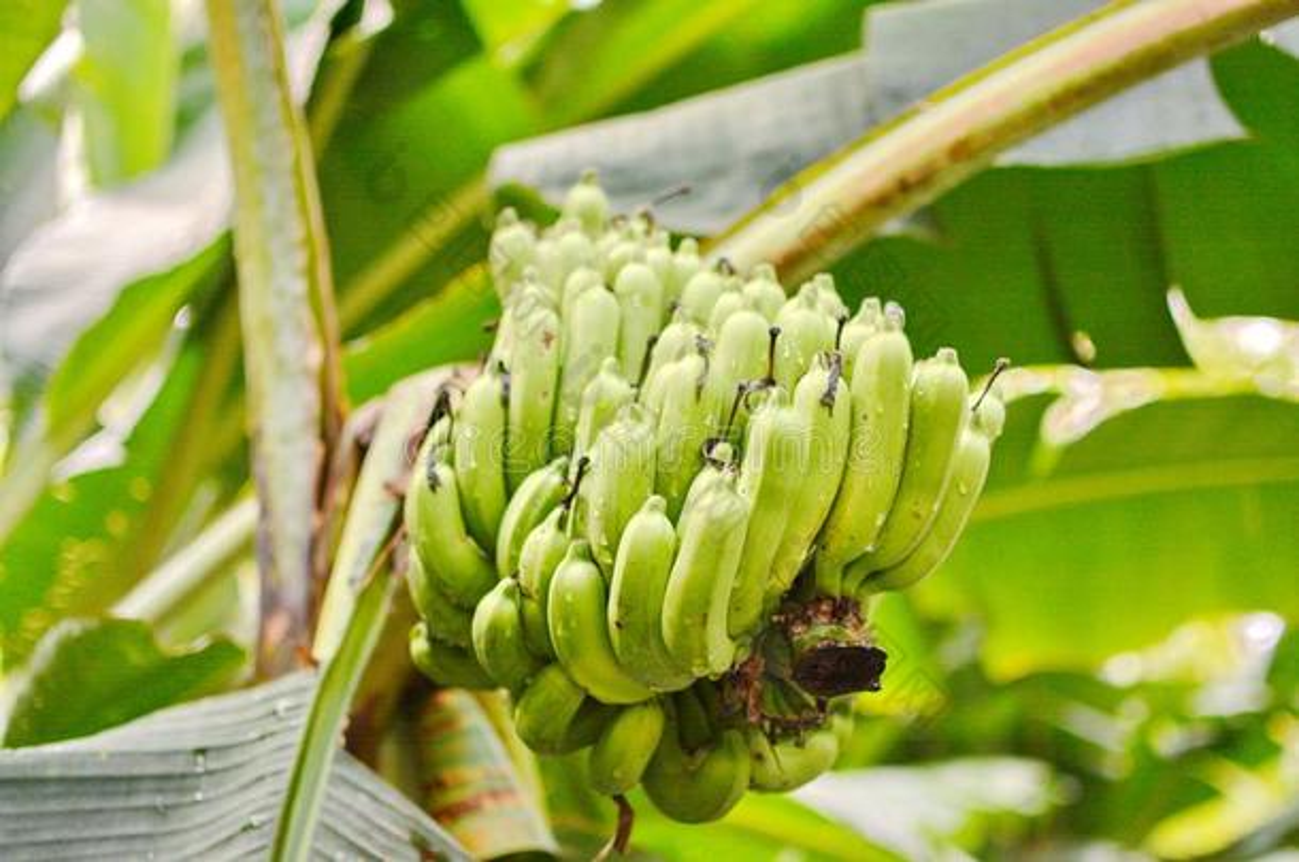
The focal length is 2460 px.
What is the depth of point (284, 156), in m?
1.426
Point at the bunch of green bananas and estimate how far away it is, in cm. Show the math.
Position in the image: (680, 509)
Edge pixels: (603, 790), (757, 267)
Apparent size = √((757 - 603)² + (790 - 267)²) = 545 px
Physical size ≈ 23.9 cm
Distance = focal length × physical size / apparent size = 2460 × 23.9 / 545 = 107.9 cm
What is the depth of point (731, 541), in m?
1.004
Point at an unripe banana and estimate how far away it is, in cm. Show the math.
Position in the image: (869, 454)
Edge pixels: (835, 594), (899, 320)
Apparent size = √((899 - 835)² + (594 - 320)²) = 281 px
Physical size ≈ 12.0 cm
Distance = focal length × physical size / apparent size = 2460 × 12.0 / 281 = 105.1 cm
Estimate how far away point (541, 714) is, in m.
1.092
